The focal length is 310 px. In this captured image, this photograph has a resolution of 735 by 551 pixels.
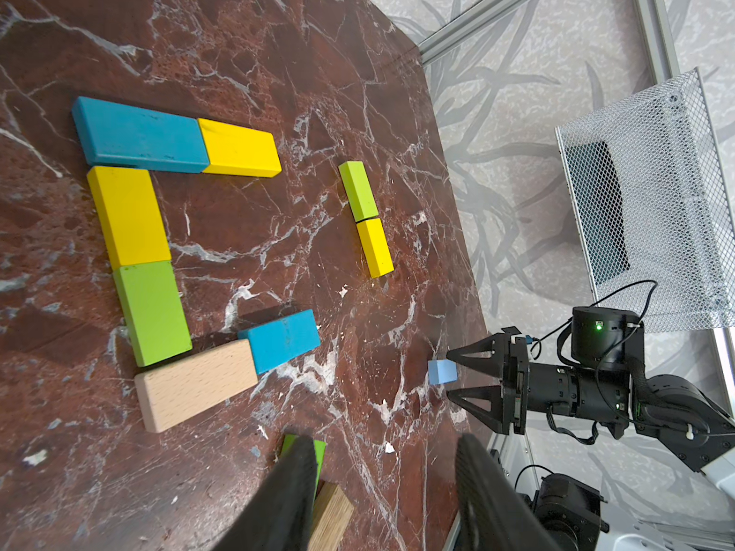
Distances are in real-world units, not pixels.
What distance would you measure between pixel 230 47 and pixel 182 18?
0.036 metres

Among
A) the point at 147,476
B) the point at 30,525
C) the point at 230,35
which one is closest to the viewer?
the point at 30,525

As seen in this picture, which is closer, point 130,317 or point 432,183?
point 130,317

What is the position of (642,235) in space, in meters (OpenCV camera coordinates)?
(0.462, -0.063, 0.500)

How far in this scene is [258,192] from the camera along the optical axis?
261 millimetres

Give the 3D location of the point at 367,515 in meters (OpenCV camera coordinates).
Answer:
(0.001, 0.203, 0.287)

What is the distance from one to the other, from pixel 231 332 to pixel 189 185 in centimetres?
9.7

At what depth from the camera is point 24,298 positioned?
0.151 metres

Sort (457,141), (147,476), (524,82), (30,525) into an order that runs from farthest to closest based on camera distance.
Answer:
(457,141) → (524,82) → (147,476) → (30,525)

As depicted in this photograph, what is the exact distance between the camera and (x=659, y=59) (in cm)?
47.6

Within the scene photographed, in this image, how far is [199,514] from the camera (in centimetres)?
18.7

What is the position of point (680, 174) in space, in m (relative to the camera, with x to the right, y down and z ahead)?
(0.488, -0.148, 0.459)

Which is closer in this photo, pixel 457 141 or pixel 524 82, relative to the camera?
pixel 524 82

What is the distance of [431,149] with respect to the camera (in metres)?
0.592

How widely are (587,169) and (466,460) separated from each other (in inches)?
22.94

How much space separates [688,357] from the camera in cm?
53.2

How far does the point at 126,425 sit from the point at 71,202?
110mm

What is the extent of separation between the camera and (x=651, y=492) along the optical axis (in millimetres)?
602

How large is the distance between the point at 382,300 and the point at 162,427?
240mm

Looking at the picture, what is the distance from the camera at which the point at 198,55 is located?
0.241 metres

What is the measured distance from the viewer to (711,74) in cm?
46.5

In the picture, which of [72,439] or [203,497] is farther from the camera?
[203,497]

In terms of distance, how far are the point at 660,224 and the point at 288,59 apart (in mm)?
597
